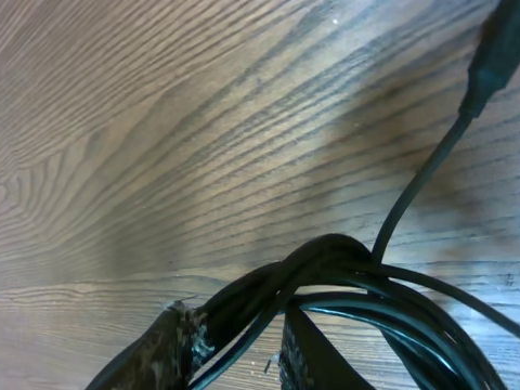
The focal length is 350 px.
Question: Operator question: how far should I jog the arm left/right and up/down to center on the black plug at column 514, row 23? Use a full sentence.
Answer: Aiming the tool tip at the black plug at column 514, row 23 without moving forward requires 9.3cm to the right and 7.5cm up.

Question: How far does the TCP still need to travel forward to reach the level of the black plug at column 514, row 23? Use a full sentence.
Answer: In the gripper's forward direction, the gap from the tips to the black plug at column 514, row 23 measures 6.2cm.

